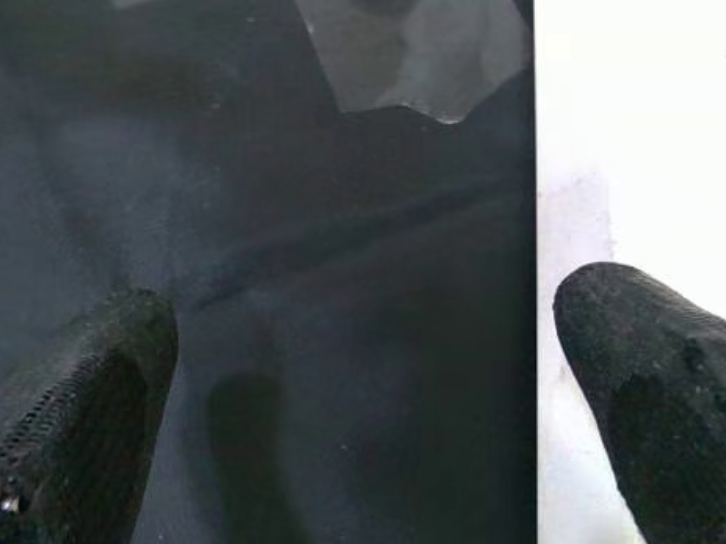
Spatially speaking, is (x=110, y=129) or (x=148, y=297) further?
(x=110, y=129)

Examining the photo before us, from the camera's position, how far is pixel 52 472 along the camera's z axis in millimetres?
63

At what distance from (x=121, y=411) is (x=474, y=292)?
8.9cm

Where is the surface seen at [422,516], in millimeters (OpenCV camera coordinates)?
(12, 49, 132)

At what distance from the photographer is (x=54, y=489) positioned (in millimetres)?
63

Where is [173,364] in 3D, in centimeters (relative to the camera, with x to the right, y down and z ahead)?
(-3.0, 1.4, 9.9)

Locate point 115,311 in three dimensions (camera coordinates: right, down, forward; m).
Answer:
(-0.034, 0.005, 0.087)

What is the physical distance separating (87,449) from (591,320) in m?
0.068

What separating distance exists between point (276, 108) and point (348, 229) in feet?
0.118

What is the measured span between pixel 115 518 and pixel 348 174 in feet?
0.316

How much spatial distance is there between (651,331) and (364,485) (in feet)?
0.234

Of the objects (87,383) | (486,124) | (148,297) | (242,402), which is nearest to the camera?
(87,383)

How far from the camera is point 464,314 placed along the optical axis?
14.6 cm

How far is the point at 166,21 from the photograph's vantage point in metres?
0.155

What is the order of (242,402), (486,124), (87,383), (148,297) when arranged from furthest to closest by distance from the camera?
(486,124) > (242,402) > (148,297) > (87,383)

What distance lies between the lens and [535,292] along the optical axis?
0.447ft

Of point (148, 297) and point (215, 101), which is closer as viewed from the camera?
point (148, 297)

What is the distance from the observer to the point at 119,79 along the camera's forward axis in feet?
0.484

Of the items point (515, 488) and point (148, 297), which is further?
point (515, 488)

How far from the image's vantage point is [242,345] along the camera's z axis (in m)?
0.134

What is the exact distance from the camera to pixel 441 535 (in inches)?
5.18

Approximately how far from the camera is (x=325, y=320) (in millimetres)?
140

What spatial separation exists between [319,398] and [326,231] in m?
0.038
